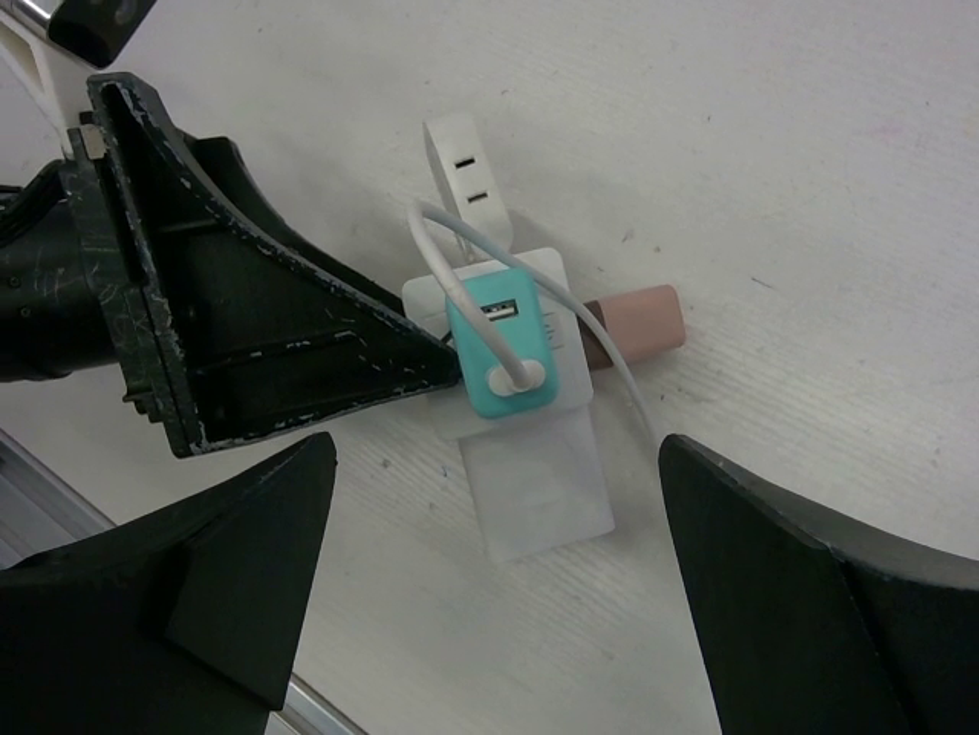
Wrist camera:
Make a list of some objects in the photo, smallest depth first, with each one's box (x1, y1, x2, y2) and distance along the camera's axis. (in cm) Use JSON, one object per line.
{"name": "white charging cable", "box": [408, 202, 546, 395], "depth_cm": 16.2}
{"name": "teal usb charger", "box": [447, 268, 560, 420], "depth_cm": 16.8}
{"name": "white power adapter", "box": [424, 113, 514, 263], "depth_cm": 20.9}
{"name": "white power strip", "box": [402, 248, 615, 562], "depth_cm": 22.6}
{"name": "pink eraser", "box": [581, 285, 685, 369], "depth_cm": 23.5}

